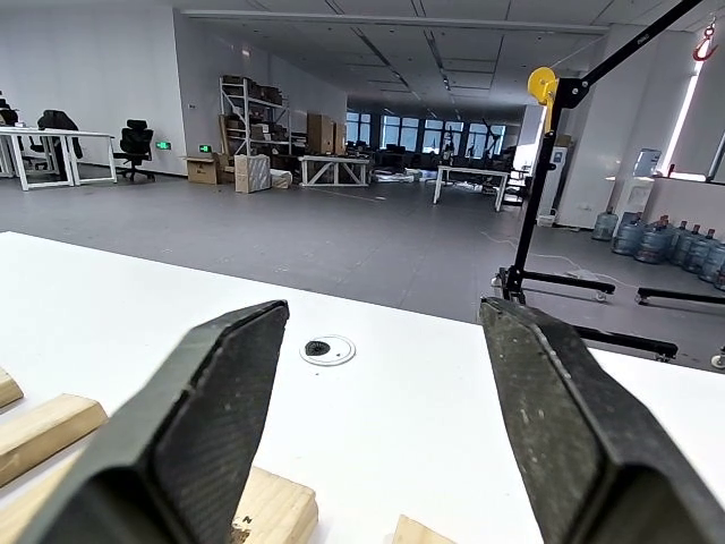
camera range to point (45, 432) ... 221 millimeters.
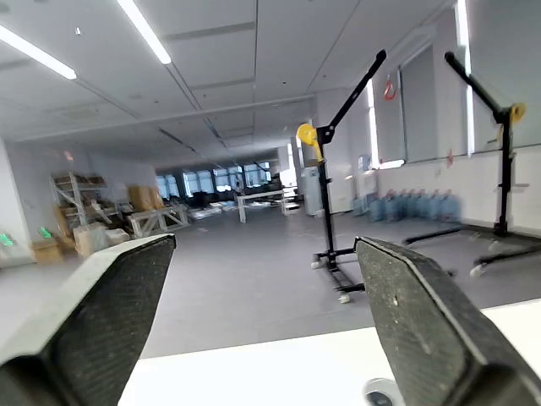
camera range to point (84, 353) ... 53 millimeters.
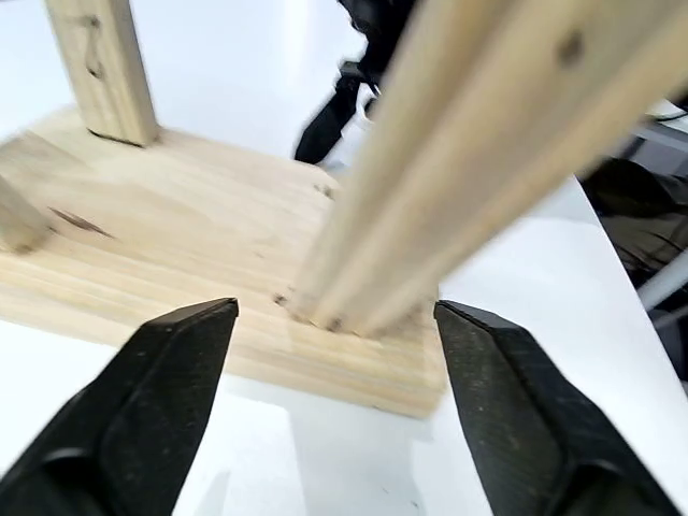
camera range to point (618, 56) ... 52 millimeters.
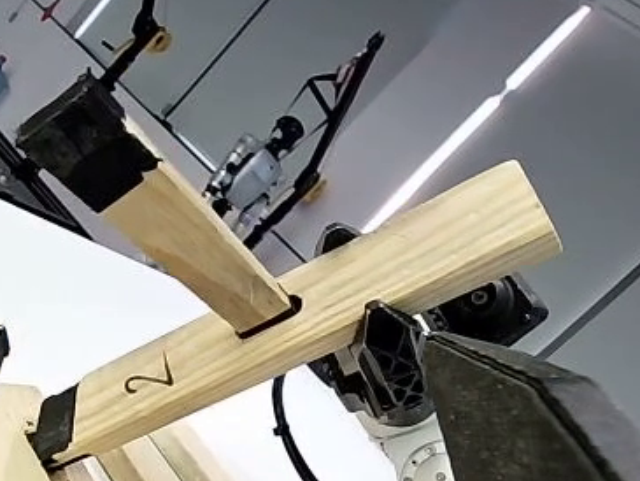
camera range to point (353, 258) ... 240 millimeters.
